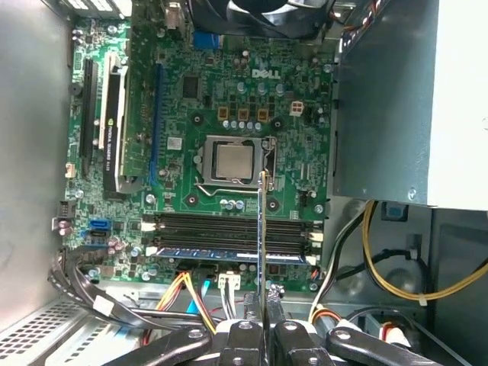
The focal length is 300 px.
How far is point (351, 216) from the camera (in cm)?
29.4
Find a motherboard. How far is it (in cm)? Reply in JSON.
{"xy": [184, 112], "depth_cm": 28.2}
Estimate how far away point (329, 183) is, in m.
0.29
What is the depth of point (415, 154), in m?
0.15
